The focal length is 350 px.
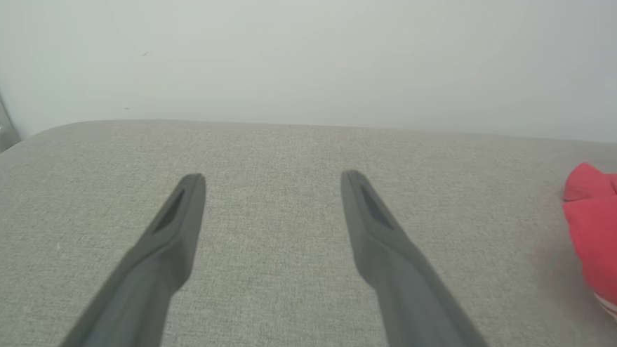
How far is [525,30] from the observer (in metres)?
0.57

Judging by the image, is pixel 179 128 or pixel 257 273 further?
pixel 179 128

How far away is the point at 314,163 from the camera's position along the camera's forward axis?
1.231 ft

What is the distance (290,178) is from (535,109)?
0.54 meters

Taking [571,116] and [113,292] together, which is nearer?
[113,292]

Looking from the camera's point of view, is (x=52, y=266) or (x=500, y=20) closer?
(x=52, y=266)

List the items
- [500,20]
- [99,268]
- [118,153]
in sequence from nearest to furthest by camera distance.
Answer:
[99,268]
[118,153]
[500,20]

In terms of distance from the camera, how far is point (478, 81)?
24.31 inches

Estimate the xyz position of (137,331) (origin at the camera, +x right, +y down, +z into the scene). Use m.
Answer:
(-0.032, 0.029, 0.063)

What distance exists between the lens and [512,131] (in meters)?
0.67

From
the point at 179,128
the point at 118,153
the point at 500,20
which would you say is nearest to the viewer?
the point at 118,153

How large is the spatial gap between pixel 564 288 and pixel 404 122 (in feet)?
1.48

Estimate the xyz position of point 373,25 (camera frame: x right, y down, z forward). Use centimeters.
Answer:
(10.8, -24.8, 57.2)

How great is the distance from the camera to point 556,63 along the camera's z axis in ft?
1.96

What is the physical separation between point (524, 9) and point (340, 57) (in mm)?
304

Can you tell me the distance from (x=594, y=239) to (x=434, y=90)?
461 millimetres

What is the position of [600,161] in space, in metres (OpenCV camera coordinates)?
(0.340, -0.013, 0.409)

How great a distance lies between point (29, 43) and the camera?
23.73 inches

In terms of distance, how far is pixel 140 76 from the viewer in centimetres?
63.3

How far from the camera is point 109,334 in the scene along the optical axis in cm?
5.9

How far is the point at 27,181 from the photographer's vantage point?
0.34 meters

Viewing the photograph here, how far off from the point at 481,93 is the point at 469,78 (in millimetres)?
39

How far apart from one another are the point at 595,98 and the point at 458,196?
0.51 m
